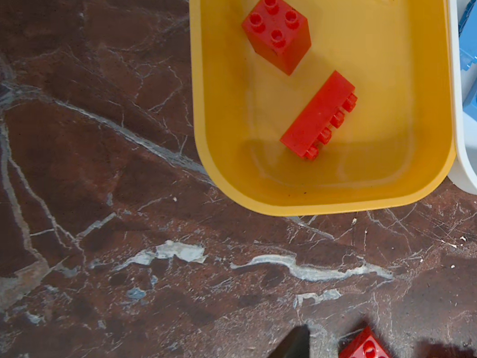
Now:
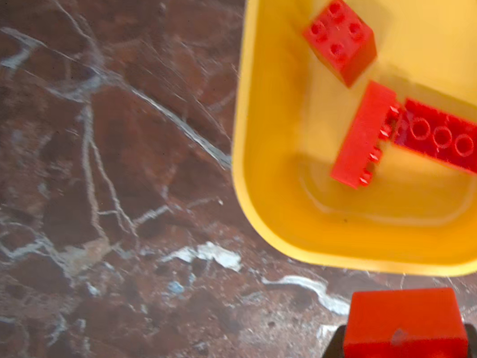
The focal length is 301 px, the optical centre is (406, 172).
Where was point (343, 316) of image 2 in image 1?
[316, 282]
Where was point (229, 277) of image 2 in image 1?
[195, 271]
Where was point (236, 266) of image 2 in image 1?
[200, 259]
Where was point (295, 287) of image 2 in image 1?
[265, 265]
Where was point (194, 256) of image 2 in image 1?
[153, 257]
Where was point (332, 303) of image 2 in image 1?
[304, 272]
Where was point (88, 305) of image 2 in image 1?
[31, 337]
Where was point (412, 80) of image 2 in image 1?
[345, 62]
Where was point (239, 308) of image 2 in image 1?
[210, 298]
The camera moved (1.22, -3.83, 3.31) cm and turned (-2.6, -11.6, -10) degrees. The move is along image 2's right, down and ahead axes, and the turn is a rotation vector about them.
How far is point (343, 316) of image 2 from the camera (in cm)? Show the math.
In image 1: (316, 282)
Lens distortion: small, but non-square pixels can throw off triangulation
Depth ≈ 22.5 cm
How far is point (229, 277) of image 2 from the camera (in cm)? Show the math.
In image 1: (195, 271)
Lens distortion: small, but non-square pixels can throw off triangulation
Depth ≈ 21.9 cm
